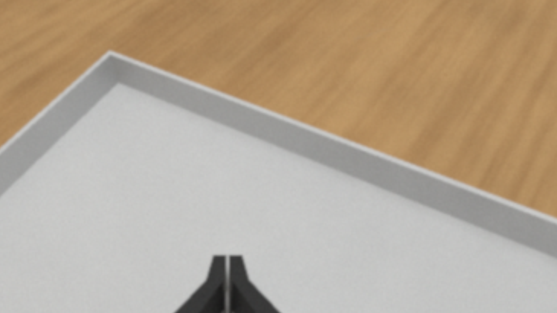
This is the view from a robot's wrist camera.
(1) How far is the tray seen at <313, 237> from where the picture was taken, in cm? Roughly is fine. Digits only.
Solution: 19
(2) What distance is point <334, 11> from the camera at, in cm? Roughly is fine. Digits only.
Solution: 30
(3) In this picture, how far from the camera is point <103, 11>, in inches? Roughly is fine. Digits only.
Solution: 12
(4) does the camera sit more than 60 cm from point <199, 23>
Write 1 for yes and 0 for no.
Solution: 0
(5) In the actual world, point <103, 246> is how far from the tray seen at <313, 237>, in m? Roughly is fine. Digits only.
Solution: 0.09
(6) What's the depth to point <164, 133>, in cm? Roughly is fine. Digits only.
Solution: 23
